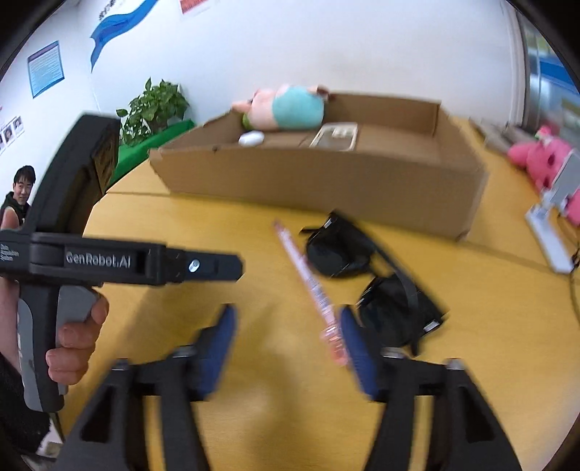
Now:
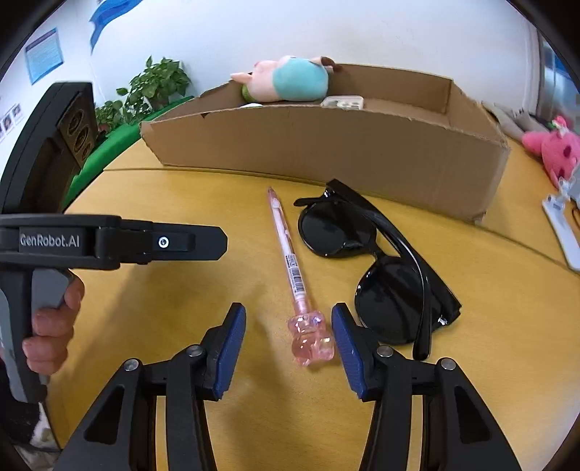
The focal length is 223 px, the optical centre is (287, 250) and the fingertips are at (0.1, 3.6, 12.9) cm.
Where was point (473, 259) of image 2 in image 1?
[458, 272]
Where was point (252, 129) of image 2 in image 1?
[260, 164]
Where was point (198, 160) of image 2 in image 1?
[206, 188]
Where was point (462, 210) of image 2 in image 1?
[447, 230]
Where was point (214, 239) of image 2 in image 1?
[234, 264]
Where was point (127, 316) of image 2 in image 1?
[146, 333]
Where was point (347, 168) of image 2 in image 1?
[345, 198]
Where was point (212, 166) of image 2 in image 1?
[220, 195]
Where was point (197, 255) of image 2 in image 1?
[219, 277]
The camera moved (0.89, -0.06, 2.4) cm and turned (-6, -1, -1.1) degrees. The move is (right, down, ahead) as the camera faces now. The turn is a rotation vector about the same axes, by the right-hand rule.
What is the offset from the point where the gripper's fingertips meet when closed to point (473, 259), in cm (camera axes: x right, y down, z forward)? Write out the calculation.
Same point in image 1: (458, 272)
Lens distortion: too large to triangulate
Depth ≈ 13.0 cm
Right of the camera ≈ 14.6 cm
Down from the camera ≈ 0.7 cm
From the fingertips = (right, down, depth) - fingertips = (14.6, 0.7, 13.0) - (0.1, 3.6, 12.9) = (14.5, -2.9, 0.1) cm
Between the fingers? no
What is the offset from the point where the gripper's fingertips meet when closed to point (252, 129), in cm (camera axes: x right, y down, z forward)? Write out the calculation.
Same point in image 1: (260, 164)
Lens distortion: too large to triangulate
Depth ≈ 17.7 cm
Right of the camera ≈ -3.1 cm
Down from the camera ≈ -10.9 cm
From the fingertips = (right, down, depth) - fingertips = (-3.1, -10.9, 17.7) - (0.1, 3.6, 12.9) = (-3.2, -14.5, 4.8) cm
Between the fingers? no
